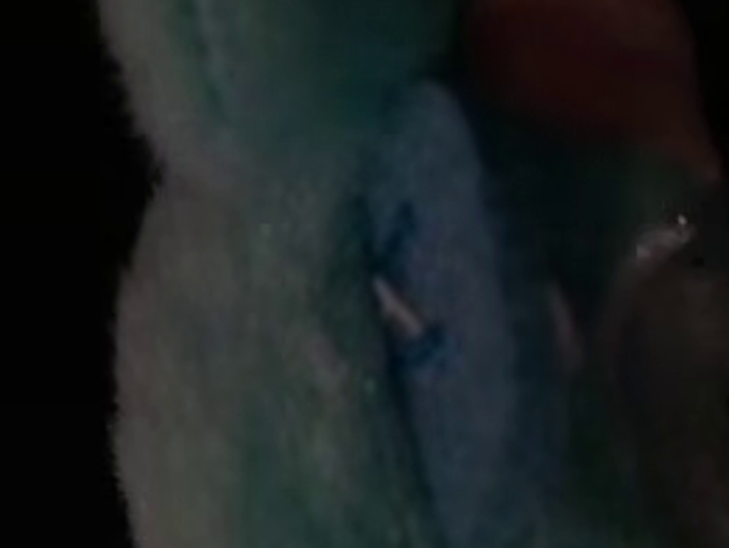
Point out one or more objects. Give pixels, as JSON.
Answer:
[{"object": "fuzzy teal plush keyring", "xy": [434, 434]}]

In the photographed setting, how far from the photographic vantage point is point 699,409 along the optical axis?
3.86 inches

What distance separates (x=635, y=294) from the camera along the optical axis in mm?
95

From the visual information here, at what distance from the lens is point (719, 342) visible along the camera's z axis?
10.0cm

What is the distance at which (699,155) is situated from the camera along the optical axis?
0.341 ft
